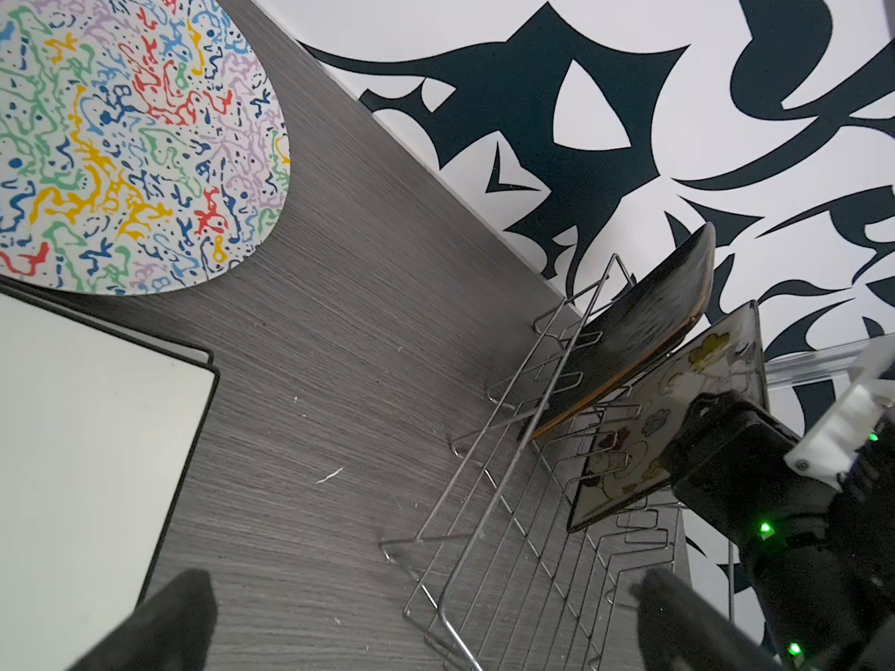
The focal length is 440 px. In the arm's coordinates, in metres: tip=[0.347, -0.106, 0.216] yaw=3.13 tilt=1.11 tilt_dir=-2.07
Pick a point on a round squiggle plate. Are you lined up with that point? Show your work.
Round squiggle plate: at (38, 113)
Going straight down, the gripper lands at: (146, 587)
Offset right in the image ~ -0.108 m
Offset up in the image ~ 0.219 m
Image right, in the arm's axes = (cos(yaw), sin(yaw)) = (cos(3.13), sin(3.13)) = (-1.000, 0.012)
Image up, in the arm's axes = (-sin(yaw), cos(yaw)) = (-0.012, -1.000)
Move = offset right * image right + offset up * image up = -0.108 * (-1.000, 0.012) + 0.219 * (-0.012, -1.000) = (0.105, -0.220) m
New position = tip + move = (0.347, -0.106) + (0.105, -0.220) = (0.452, -0.326) m
Distance to move = sqrt(0.105**2 + (-0.220)**2) = 0.244 m
Lined up (within 0.02 m)? 0.244 >= 0.02, so no
